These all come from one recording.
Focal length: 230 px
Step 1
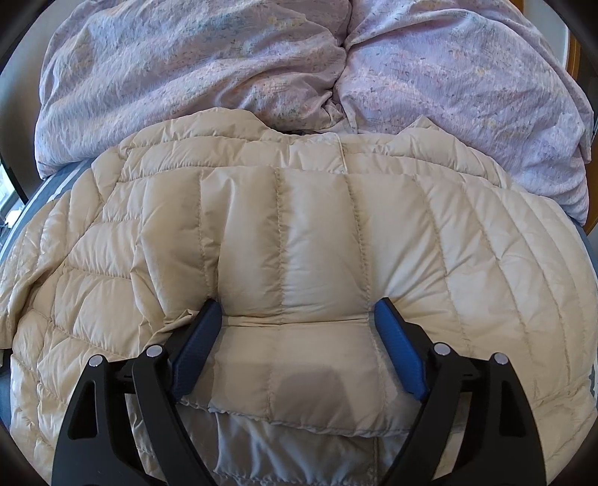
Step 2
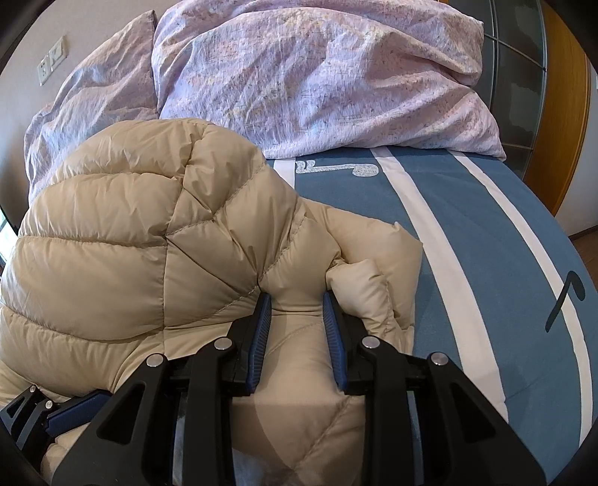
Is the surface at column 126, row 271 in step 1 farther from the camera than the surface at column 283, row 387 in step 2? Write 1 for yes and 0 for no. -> 1
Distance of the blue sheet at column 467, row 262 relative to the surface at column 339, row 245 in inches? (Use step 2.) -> 4.6 in
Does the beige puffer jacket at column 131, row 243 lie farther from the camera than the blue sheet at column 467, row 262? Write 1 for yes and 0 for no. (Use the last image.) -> 0
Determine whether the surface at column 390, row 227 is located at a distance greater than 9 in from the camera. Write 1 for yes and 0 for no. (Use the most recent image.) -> 0
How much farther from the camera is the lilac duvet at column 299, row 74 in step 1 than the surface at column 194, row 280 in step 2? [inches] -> 4.1 in
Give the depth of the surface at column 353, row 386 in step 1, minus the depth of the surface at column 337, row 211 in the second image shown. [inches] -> -2.2 in
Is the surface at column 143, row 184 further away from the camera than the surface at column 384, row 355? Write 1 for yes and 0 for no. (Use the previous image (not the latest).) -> 1
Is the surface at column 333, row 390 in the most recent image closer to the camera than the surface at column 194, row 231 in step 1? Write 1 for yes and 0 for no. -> 1
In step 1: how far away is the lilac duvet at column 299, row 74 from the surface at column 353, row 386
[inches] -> 10.6 in
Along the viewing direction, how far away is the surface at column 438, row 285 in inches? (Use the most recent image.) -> 5.5 in
